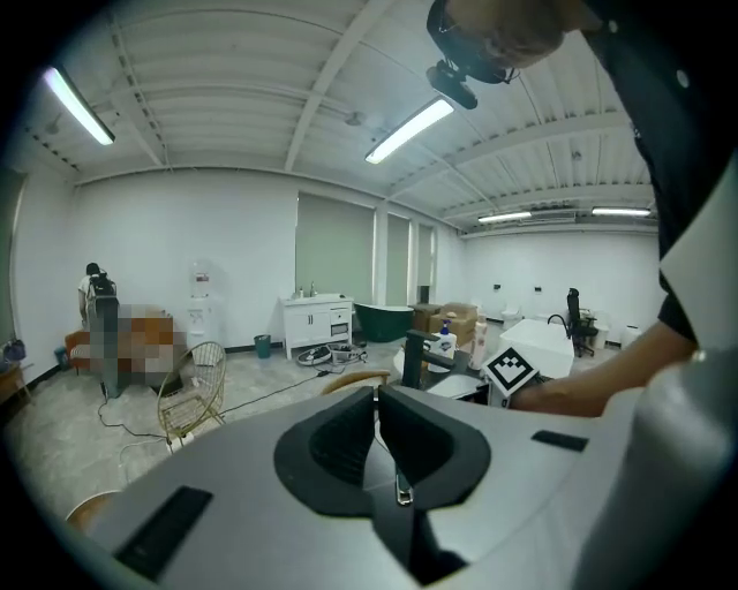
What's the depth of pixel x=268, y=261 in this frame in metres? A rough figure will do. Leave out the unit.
2.3
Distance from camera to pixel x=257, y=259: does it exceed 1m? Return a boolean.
true
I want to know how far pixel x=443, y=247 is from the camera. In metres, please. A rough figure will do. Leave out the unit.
4.4
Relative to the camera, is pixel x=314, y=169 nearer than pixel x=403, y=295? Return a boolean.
true
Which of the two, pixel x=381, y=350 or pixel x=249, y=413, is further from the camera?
pixel x=381, y=350
